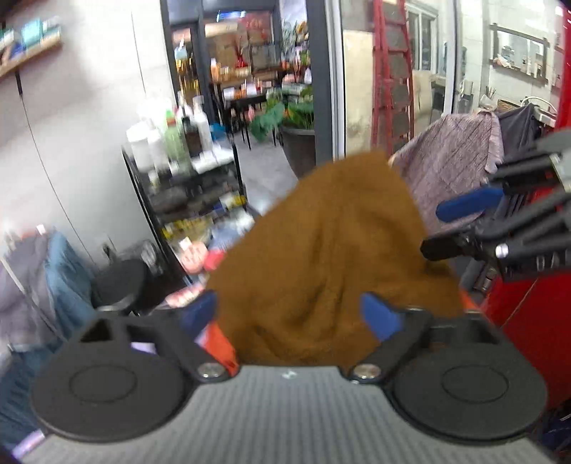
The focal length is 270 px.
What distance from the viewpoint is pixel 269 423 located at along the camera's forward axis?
4.4 centimetres

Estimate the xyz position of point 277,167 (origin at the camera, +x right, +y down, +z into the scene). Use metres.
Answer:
(-0.101, -0.704, 2.781)

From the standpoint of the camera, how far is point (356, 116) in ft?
7.048

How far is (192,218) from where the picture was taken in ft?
2.983

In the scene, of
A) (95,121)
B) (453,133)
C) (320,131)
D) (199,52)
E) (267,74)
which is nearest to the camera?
(95,121)

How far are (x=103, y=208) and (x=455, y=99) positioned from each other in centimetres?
281.3

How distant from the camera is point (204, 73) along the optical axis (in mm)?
3206

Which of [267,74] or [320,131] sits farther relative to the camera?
[267,74]

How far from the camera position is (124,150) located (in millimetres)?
1021

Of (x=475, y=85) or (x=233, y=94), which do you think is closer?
(x=475, y=85)

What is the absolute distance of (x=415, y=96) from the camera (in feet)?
7.827

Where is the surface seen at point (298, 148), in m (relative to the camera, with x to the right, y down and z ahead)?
(0.099, -0.753, 2.256)

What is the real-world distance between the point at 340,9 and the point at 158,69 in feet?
5.966

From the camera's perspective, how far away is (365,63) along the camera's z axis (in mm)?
2033

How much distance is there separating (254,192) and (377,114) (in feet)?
4.653

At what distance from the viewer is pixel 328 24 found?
1.756m

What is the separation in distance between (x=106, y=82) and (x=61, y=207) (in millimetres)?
637
